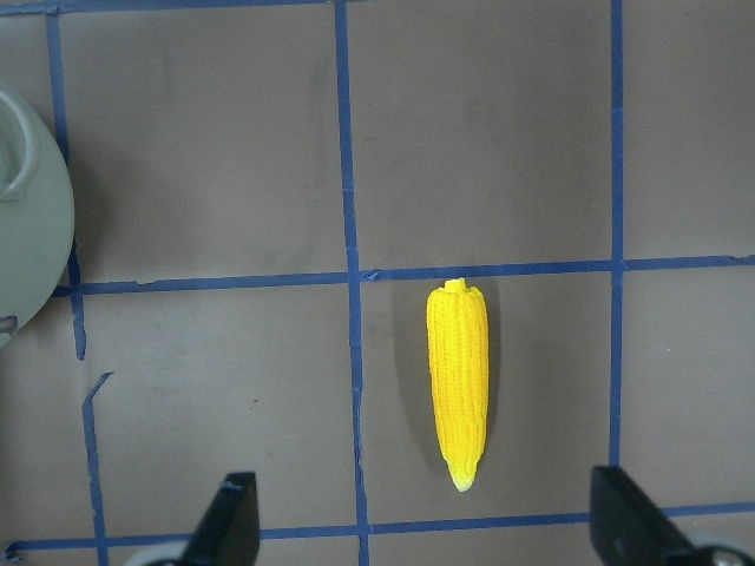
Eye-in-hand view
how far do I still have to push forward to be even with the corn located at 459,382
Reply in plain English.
In the gripper's forward direction, the gap from the tips to the corn located at 459,382 measures 0.290 metres.
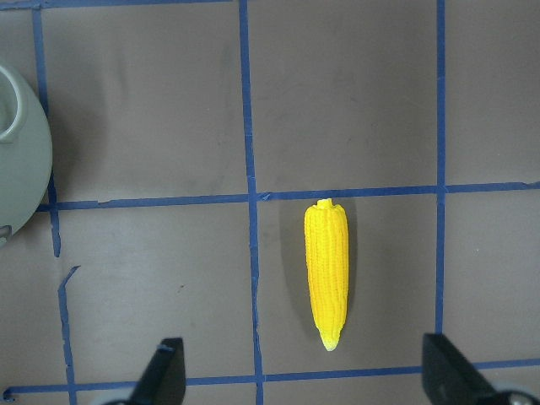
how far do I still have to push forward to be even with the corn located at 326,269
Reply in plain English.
In the gripper's forward direction, the gap from the tips to the corn located at 326,269 measures 0.291 metres.
